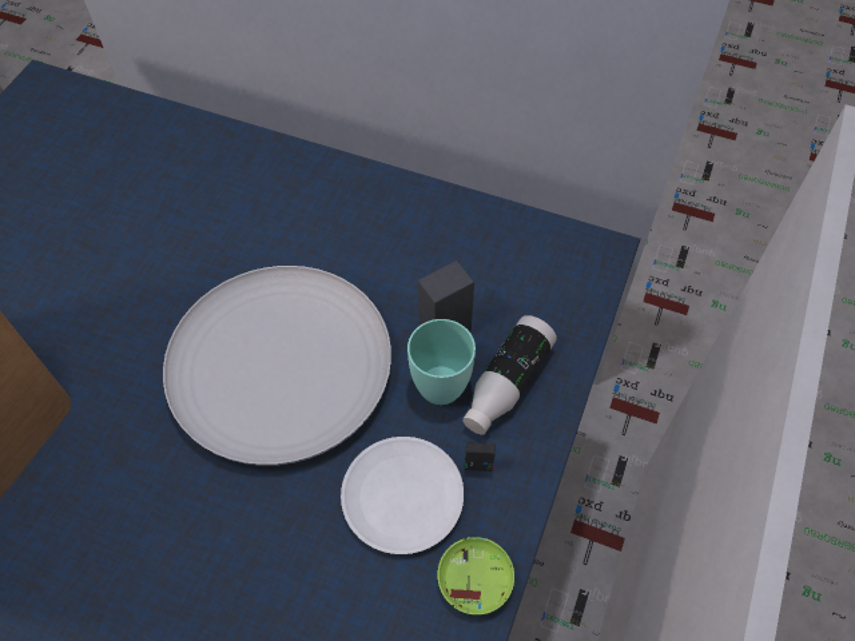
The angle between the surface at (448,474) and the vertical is 62°.
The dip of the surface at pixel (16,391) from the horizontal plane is 90°.
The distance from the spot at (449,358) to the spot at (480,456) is 14 cm.
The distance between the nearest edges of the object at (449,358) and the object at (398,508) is 5 cm.
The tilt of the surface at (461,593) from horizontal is 1°.
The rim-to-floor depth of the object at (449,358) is 9 cm.
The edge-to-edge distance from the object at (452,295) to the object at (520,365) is 5 cm.
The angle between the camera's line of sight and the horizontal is 58°.
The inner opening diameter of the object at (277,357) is 27 cm.
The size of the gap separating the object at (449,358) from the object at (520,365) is 1 cm.
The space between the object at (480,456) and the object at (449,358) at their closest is 6 cm.
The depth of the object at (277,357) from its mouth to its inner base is 2 cm.
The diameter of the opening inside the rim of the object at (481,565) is 8 cm.
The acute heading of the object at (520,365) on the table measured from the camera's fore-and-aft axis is 33°.
